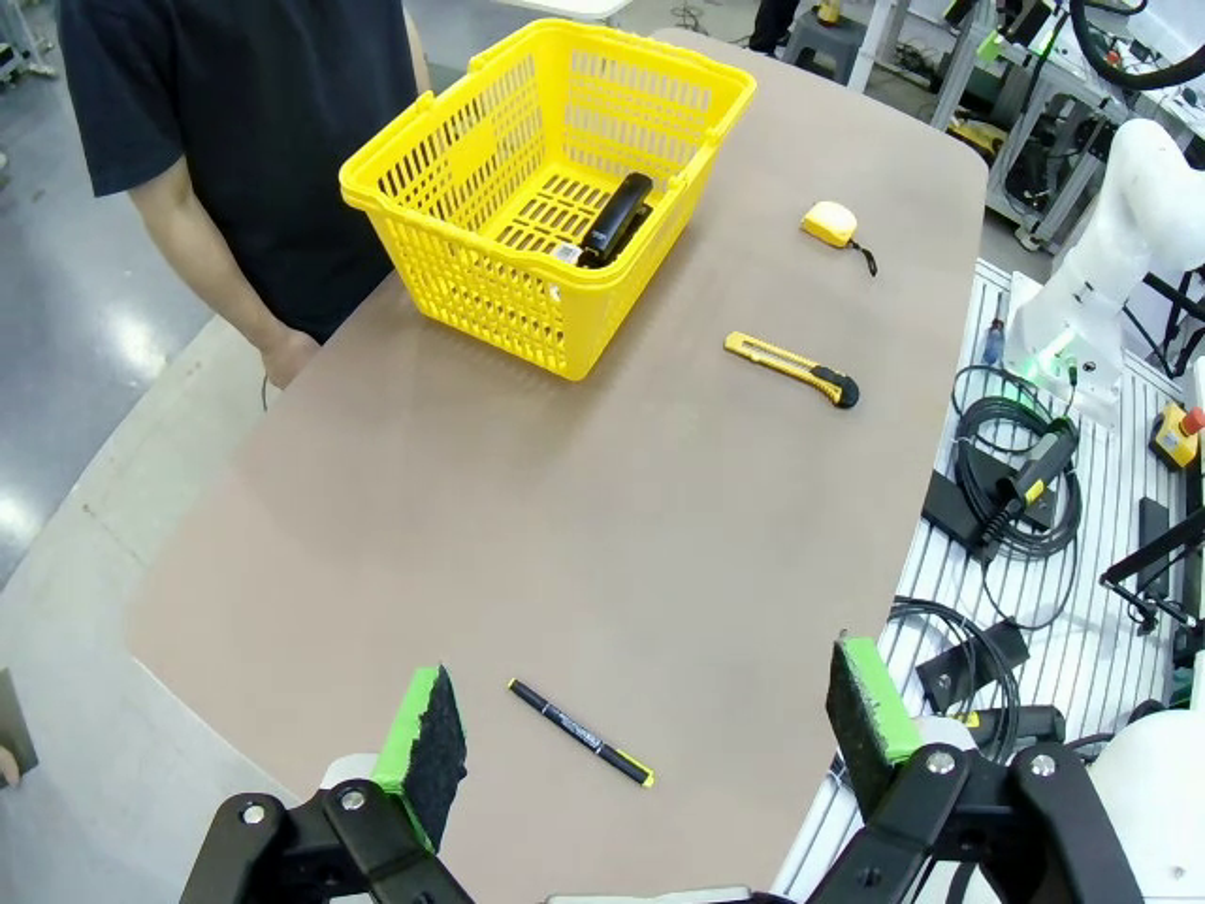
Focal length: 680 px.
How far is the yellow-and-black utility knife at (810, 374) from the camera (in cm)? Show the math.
Physical size ≈ 14.4 cm
Endpoints: (730, 334), (858, 398)
Size in the image = sqrt((858 - 730)^2 + (398 - 334)^2) = 143 px
Distance from the camera = focal length * physical size / size in the image = 680 * 14.4 / 143 = 68.5 cm
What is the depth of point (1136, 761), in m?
0.368
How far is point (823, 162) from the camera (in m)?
0.838
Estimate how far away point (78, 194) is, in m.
2.047
